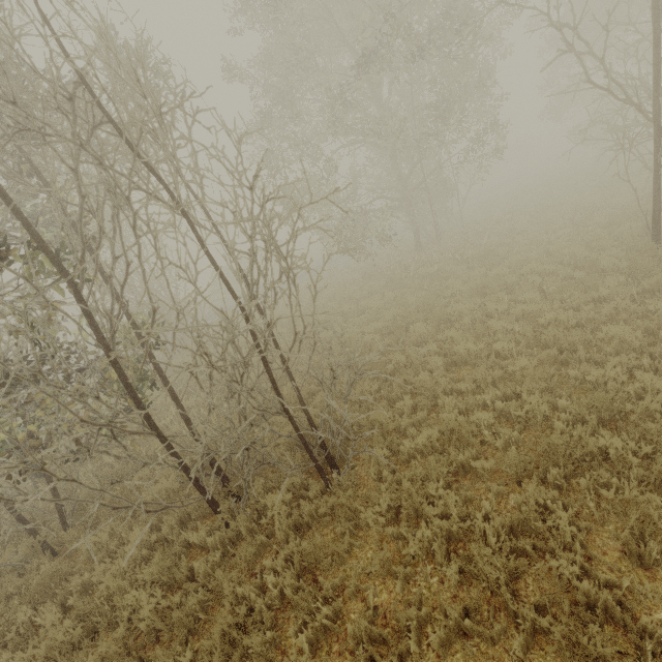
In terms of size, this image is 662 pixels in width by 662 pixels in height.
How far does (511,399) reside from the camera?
6.04 metres

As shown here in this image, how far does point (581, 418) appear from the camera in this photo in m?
5.07

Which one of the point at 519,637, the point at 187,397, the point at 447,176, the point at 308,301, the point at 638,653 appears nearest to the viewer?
the point at 638,653

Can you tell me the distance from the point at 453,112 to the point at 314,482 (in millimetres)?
15377

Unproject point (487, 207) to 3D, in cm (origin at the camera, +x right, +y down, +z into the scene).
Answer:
(1045, -824, 2206)

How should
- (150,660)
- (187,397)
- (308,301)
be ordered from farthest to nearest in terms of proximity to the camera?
1. (308,301)
2. (187,397)
3. (150,660)

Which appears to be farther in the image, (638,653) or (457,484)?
(457,484)

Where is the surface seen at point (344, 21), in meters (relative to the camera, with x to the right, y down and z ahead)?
(0.64, -14.29, 15.27)

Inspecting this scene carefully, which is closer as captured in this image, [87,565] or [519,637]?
[519,637]

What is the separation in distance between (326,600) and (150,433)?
3.61m

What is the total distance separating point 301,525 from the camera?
17.3 feet

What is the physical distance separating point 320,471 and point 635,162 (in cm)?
2388

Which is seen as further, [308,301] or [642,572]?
[308,301]

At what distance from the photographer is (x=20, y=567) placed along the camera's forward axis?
21.9 feet

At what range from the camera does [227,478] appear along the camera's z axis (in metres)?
6.23

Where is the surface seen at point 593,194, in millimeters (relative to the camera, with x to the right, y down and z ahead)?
(12099, -6276, 15273)

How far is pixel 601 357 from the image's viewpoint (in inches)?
233

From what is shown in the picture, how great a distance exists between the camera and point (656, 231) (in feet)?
27.8

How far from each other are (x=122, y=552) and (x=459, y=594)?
539 centimetres

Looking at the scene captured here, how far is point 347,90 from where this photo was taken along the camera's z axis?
505 inches

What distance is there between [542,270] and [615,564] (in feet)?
28.3

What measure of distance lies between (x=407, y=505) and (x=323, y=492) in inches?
67.5

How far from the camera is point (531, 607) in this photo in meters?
3.19
